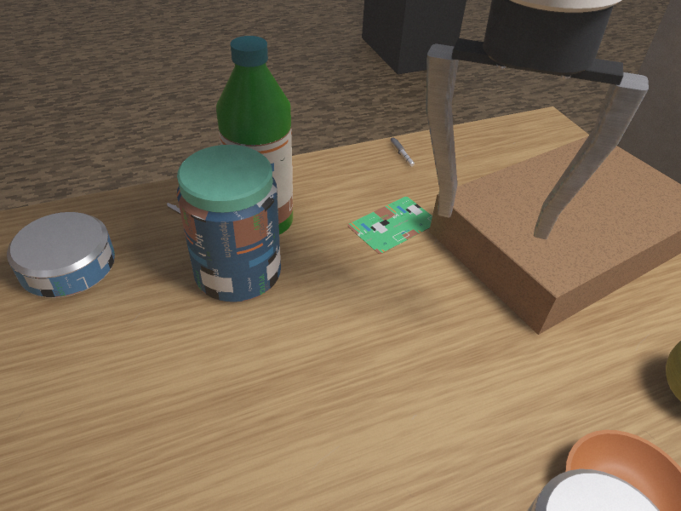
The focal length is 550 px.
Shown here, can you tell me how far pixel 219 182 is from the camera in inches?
16.72

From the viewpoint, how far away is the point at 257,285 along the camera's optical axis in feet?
1.590

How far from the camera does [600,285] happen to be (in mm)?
491

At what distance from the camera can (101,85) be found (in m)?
2.392

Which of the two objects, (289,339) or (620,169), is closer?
(289,339)

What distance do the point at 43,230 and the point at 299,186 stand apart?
261 millimetres

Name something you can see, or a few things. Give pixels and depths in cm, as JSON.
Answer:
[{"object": "can", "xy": [61, 255], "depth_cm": 48.1}, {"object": "plug", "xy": [401, 151], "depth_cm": 66.8}, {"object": "card", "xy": [392, 225], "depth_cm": 58.0}, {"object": "jar", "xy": [231, 221], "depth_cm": 42.3}]

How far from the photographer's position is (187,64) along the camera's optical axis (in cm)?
256.7

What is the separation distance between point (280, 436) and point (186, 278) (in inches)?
7.27

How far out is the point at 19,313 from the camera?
47.7 centimetres

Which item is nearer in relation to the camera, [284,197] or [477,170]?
[284,197]

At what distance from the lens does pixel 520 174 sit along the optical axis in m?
0.569

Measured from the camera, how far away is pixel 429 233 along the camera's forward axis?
574 millimetres

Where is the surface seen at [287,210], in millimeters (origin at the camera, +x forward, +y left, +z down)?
(552, 54, -45)

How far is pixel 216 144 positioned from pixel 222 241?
69.53 inches

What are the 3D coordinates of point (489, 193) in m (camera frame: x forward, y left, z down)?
(0.543, -0.148, -0.061)

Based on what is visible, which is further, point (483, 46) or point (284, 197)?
point (284, 197)

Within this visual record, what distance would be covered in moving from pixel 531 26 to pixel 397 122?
2.058m
